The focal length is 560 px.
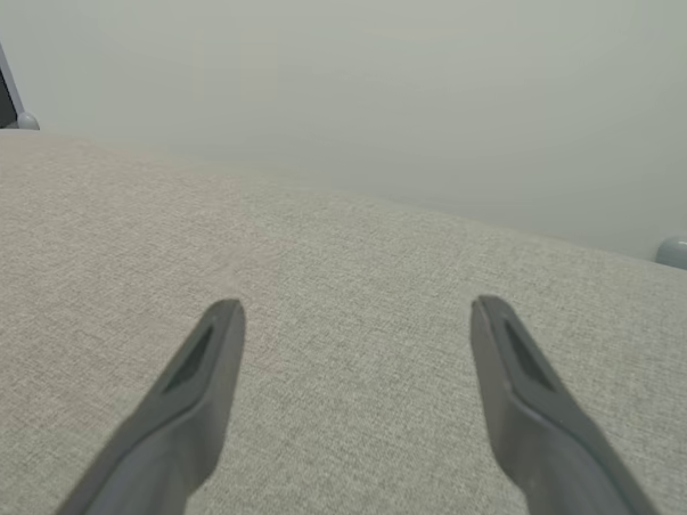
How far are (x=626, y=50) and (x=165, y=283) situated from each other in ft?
1.429

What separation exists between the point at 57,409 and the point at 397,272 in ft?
0.503

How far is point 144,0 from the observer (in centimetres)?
71.0

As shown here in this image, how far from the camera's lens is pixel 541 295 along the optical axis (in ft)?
0.814

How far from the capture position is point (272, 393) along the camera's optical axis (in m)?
0.200

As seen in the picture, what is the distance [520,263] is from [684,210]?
1.122 ft

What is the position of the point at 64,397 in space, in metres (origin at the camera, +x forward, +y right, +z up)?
(0.206, -0.103, -0.051)

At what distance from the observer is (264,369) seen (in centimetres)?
21.1

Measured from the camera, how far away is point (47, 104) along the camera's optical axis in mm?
906

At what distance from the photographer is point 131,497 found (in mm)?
69

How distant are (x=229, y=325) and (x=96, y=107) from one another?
0.866 m

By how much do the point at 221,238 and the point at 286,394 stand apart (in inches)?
5.16

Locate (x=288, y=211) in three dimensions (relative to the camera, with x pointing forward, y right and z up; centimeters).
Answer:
(33.4, -3.3, 2.8)

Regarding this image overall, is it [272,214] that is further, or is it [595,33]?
[595,33]

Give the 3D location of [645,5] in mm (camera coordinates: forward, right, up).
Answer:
(458, 250, 209)

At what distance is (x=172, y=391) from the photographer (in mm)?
86

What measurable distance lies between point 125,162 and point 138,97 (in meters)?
0.417

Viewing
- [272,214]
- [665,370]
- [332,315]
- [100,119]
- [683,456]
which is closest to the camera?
[683,456]

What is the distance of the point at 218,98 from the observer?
72.8cm

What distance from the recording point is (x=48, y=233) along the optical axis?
320 mm

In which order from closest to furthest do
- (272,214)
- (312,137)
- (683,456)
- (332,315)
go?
(683,456), (332,315), (272,214), (312,137)

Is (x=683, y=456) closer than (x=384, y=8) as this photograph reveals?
Yes

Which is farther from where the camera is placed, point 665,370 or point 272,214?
point 272,214
